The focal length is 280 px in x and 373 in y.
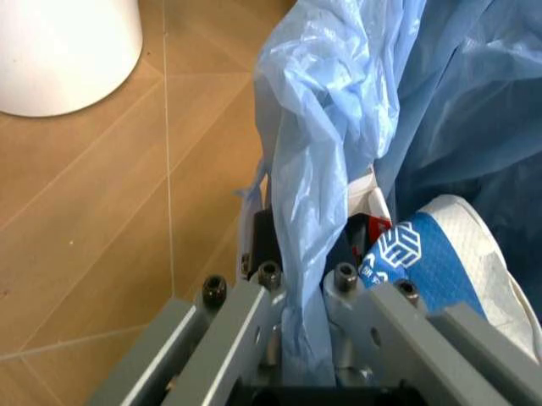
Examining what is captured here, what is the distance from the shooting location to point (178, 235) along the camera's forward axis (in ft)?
1.579

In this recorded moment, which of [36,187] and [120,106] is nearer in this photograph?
[36,187]

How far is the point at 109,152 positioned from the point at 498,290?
1.892 feet

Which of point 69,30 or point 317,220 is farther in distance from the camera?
point 69,30

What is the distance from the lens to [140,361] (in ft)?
0.228

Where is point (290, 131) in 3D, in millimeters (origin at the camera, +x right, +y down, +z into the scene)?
(7, -17, 85)

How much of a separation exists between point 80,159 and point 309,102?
1.829 feet

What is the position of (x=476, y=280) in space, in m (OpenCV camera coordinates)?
(0.117, 0.033, 0.152)

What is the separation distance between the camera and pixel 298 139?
85 millimetres

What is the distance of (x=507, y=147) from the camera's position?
0.568 ft

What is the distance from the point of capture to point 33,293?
0.412 meters

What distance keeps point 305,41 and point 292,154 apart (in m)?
0.028

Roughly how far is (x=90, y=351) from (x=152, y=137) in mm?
303

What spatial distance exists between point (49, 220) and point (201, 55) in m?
0.405

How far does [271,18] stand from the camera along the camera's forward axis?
2.458 feet

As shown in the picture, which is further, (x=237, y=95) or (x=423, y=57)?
(x=237, y=95)

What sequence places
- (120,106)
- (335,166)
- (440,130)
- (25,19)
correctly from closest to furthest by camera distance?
1. (335,166)
2. (440,130)
3. (25,19)
4. (120,106)

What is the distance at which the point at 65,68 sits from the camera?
1.553 ft

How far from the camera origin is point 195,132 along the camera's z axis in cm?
56.8

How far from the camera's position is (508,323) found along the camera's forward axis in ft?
0.478

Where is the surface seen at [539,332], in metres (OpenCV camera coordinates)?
(0.141, 0.051, 0.141)

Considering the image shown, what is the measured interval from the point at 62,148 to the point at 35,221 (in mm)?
114

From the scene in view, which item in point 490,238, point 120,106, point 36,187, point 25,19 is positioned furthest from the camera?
point 120,106
